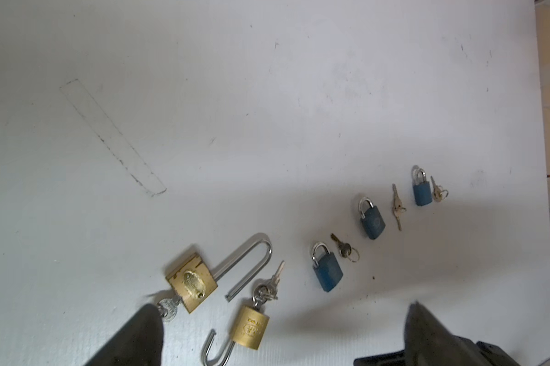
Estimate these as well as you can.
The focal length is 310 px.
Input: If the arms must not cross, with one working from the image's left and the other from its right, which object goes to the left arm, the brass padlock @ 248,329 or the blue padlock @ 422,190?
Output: The brass padlock
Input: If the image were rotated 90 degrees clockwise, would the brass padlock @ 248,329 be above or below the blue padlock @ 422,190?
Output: Above
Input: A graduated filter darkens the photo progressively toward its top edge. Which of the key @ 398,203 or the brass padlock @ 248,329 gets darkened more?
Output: The key
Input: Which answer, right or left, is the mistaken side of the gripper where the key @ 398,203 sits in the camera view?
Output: Left
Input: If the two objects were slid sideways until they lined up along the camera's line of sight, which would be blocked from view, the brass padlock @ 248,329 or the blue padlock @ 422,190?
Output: The blue padlock
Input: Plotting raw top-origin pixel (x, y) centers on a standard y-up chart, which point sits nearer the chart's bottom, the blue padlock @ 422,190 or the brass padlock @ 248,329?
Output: The blue padlock
